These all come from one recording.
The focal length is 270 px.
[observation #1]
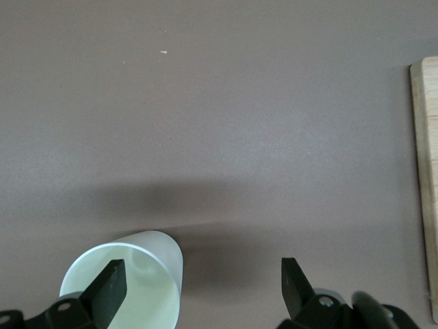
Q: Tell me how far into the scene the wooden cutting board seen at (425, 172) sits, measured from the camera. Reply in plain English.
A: 23.2 cm.
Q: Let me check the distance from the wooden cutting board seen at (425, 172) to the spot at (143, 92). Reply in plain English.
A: It comes to 26.6 cm.
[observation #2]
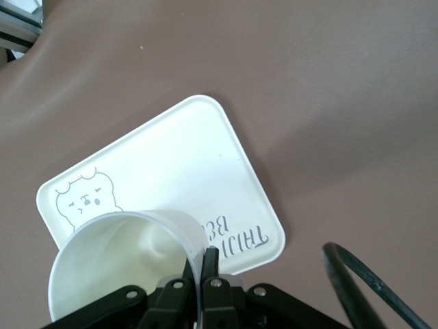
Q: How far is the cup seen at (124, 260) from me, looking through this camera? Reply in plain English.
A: Depth: 19.1 cm.
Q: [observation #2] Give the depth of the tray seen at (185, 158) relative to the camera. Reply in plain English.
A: Depth: 33.6 cm.
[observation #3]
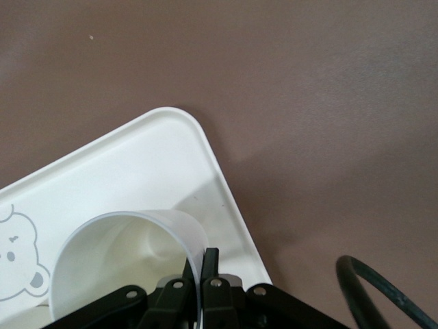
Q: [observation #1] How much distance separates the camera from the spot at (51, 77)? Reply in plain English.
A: About 25.2 cm.
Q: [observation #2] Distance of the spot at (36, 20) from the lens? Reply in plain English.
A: About 35.2 cm.
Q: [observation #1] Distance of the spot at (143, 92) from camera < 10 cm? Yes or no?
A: no
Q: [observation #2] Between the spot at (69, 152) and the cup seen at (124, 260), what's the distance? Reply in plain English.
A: About 24.9 cm apart.
